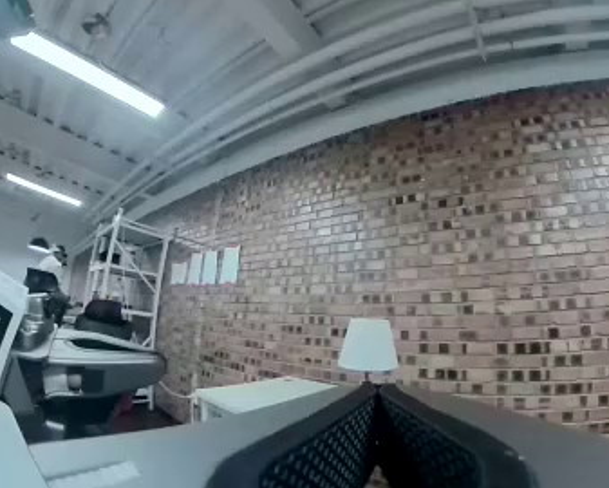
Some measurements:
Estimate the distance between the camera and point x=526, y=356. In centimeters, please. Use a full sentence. The distance from the camera to point x=526, y=356 comes out to 83.2 cm.
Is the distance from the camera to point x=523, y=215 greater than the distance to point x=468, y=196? Nope.
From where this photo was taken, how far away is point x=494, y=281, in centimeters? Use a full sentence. In this image, the depth of point x=494, y=281 is roughly 100.8 cm.
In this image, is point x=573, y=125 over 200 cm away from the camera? Nope.
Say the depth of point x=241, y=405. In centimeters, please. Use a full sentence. The distance between the lens and point x=241, y=405 is 100.6 cm.
